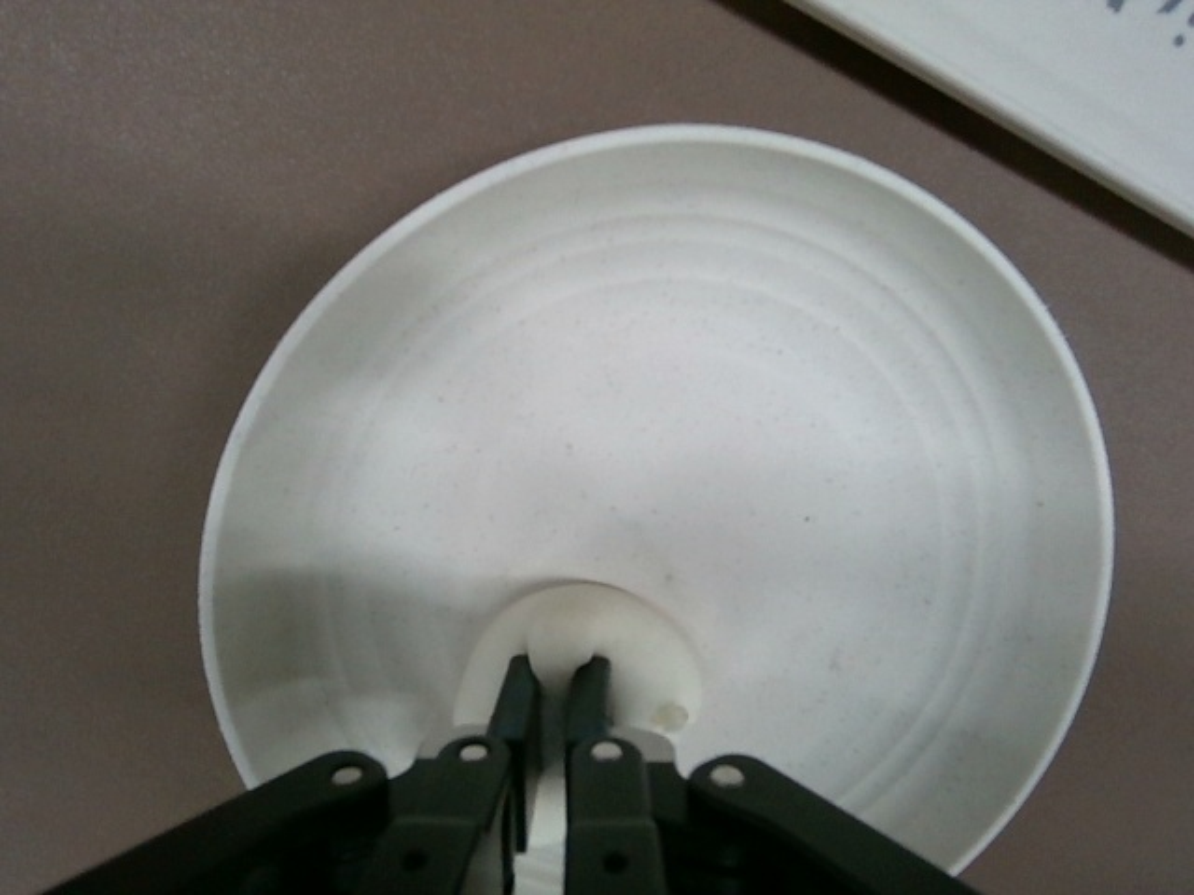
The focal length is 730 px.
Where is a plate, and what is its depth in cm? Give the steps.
Location: (709, 411)
Edges: (236, 423), (1112, 534)
Size in the image = √((1112 − 236)² + (534 − 423)²) = 883 px
Real size ≈ 19.0 cm
Distance = focal length × real size / size in the image = 730 × 19.0 / 883 = 15.7 cm
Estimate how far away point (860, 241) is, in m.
0.15
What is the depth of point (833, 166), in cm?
14.0
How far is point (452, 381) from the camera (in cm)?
15.6
